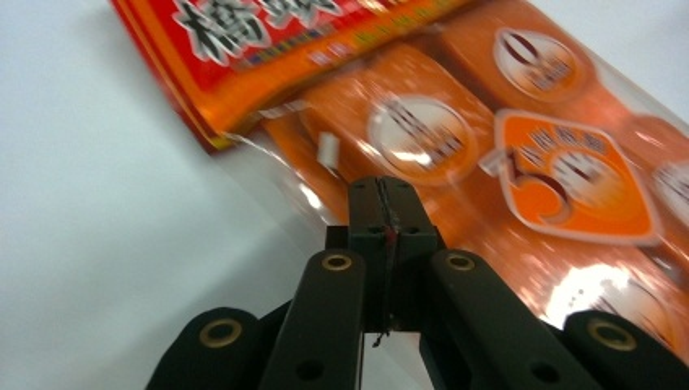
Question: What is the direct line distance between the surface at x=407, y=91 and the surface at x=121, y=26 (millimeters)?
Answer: I get 127 mm.

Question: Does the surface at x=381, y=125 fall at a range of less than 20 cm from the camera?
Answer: yes

